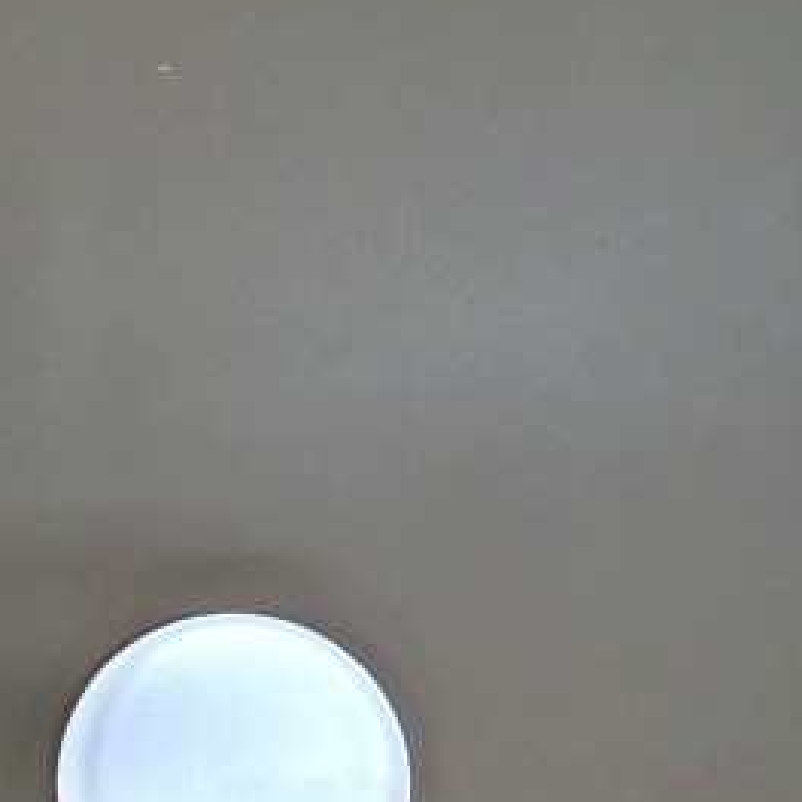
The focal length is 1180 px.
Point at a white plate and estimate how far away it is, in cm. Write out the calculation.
Pixel: (235, 739)
Edge pixels: (59, 785), (408, 785)
Size in the image = 408 - 59 = 349 px
Real size ~ 18.4 cm
Depth = focal length * real size / size in the image = 1180 * 18.4 / 349 = 62.2 cm
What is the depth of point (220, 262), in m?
0.608
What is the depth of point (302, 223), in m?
0.606
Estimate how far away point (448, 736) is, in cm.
62.7
